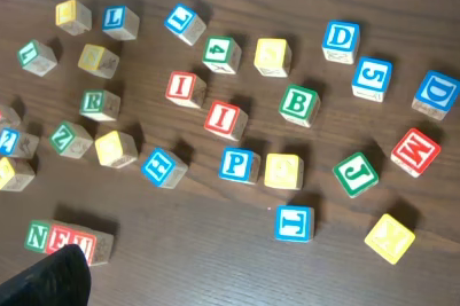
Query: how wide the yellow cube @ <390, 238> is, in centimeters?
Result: Best guess: 3.1 centimeters.
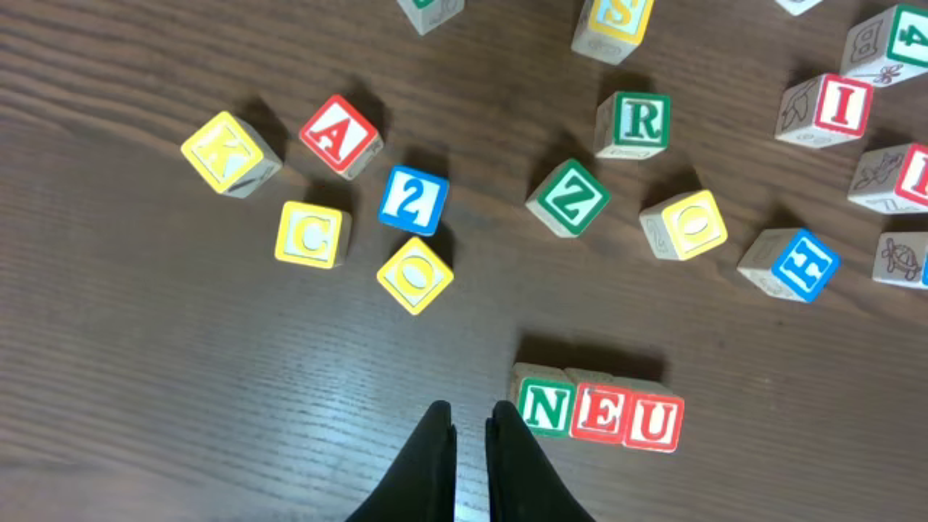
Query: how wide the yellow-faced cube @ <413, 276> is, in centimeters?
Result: Best guess: 3.0 centimeters.
